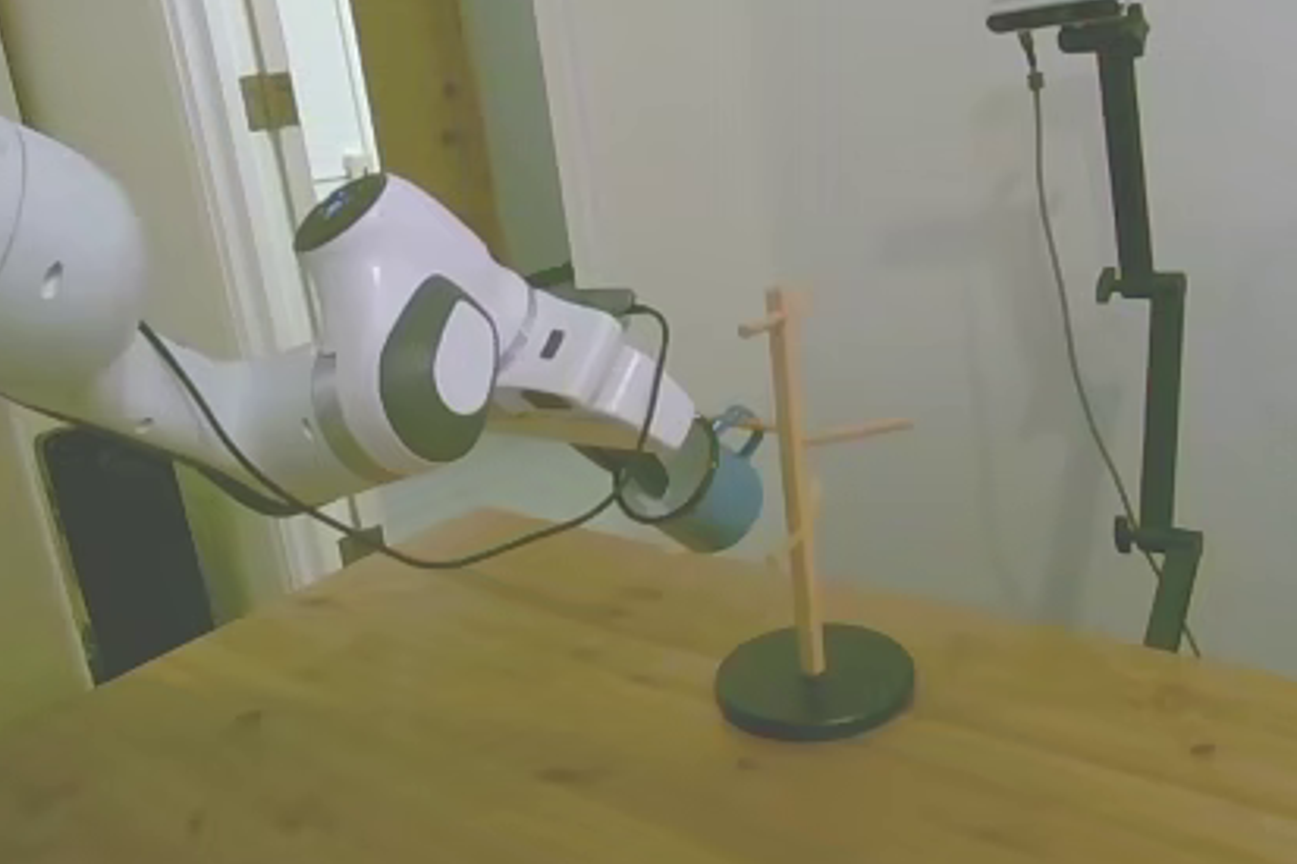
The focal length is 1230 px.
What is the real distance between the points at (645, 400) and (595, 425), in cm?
5.7
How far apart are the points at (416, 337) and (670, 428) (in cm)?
19.4
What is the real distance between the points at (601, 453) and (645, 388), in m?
0.127
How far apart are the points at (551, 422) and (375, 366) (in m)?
0.207
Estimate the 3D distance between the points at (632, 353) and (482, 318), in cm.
11.0
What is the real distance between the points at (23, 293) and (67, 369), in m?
0.050
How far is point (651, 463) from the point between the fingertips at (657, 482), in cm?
3.0
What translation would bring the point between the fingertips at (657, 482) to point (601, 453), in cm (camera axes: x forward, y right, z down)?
-4.7, -4.1, -2.5
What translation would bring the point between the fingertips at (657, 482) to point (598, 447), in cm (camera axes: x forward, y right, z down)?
-5.7, -4.3, -3.0
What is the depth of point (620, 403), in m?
0.775
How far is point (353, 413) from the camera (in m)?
0.672
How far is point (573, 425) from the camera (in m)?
0.844
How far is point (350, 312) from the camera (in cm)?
68.7
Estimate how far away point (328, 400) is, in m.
0.680
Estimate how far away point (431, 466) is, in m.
0.692
